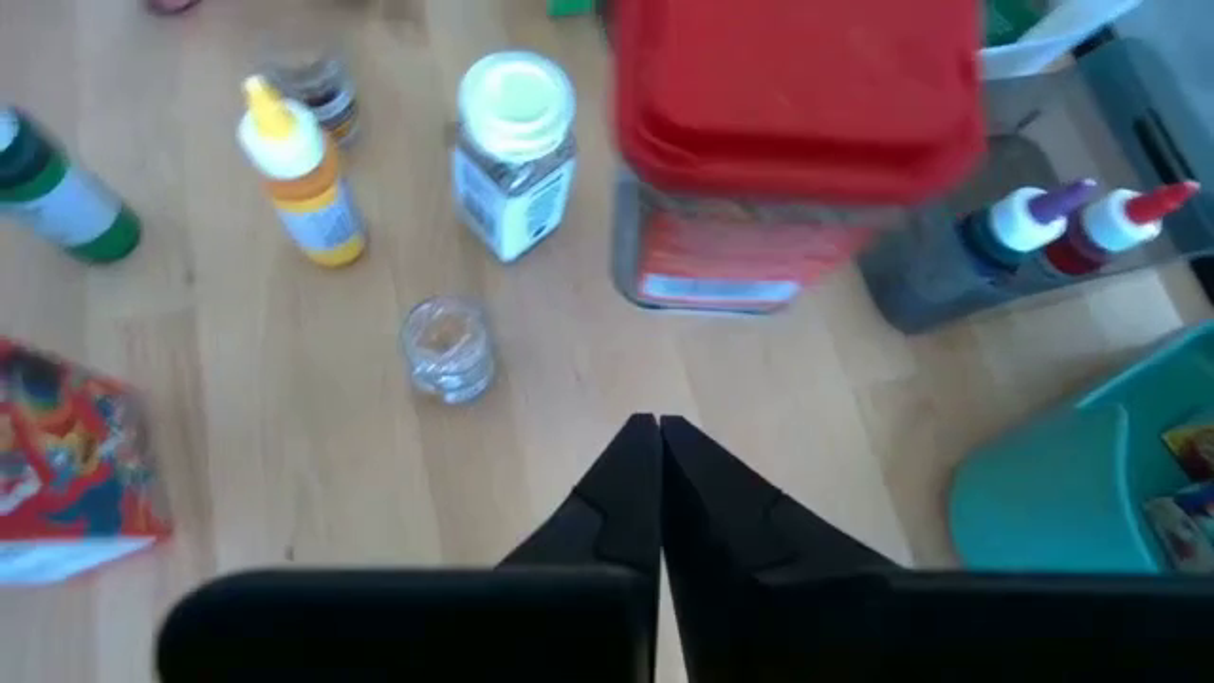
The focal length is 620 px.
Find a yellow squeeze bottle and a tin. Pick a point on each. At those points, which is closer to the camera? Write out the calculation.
Yellow squeeze bottle: pixel (304, 181), depth ≈ 24.7 cm
Tin: pixel (797, 154), depth ≈ 7.7 cm
Comparison: 7.7 < 24.7
Closer: tin
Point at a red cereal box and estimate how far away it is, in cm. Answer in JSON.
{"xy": [69, 465], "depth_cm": 21.4}
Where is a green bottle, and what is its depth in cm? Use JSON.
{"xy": [69, 200], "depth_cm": 25.8}
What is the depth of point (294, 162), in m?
0.239
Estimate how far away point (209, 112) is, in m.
0.333
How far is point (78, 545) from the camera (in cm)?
21.0
